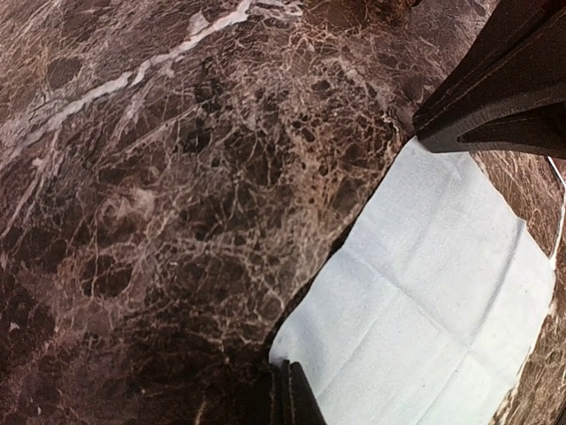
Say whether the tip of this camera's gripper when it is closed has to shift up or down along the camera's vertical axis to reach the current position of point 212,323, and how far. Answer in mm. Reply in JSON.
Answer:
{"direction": "up", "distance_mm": 18}

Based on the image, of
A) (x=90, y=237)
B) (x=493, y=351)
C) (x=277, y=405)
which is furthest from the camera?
(x=493, y=351)

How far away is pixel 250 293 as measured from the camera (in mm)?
98

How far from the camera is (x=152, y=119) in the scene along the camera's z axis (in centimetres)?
9.8

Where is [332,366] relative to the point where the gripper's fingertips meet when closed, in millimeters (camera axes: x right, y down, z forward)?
(18, 1, 7)

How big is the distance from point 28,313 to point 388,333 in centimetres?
13.6

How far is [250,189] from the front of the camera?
0.334 ft

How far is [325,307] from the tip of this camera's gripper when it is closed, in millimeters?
28

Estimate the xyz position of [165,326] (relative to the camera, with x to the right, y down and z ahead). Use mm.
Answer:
(-36, 37, 91)

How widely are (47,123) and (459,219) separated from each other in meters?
0.174

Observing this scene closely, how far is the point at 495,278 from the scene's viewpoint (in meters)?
0.117

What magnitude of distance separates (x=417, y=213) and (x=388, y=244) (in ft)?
0.062

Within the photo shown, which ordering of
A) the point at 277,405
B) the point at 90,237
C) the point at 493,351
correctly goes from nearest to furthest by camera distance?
the point at 277,405
the point at 90,237
the point at 493,351

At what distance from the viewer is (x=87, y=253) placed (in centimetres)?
8.9

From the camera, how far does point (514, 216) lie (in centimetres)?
12.5

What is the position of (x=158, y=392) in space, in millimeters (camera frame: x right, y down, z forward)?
(-40, 62, 88)

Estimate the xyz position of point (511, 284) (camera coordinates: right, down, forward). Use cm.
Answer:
(12.0, 3.6, 11.9)

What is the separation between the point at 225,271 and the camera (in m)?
0.097

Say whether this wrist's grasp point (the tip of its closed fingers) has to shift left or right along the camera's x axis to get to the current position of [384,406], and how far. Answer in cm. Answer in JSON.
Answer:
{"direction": "right", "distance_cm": 4.2}

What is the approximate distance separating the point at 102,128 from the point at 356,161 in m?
0.095

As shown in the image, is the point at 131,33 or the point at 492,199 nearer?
the point at 131,33

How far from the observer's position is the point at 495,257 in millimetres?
118

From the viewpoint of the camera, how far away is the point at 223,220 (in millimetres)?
99

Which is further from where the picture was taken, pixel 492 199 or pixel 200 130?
pixel 492 199

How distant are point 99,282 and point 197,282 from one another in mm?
35

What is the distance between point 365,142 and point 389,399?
4.10 inches

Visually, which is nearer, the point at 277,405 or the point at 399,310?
the point at 277,405
